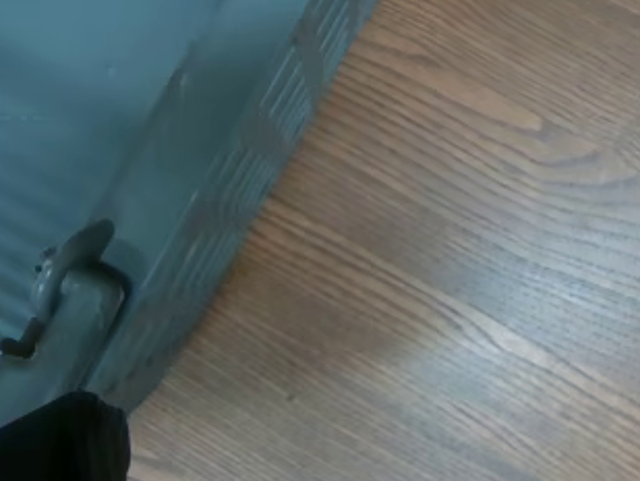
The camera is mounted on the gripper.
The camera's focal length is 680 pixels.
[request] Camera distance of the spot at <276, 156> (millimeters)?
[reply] approximately 347 mm
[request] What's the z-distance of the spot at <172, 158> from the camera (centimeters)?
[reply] approximately 22.8 cm
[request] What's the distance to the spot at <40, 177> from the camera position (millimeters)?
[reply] approximately 423 mm
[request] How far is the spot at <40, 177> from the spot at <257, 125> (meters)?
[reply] approximately 0.210 m
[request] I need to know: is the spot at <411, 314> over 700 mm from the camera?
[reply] no
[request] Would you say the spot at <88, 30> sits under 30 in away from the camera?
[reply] yes
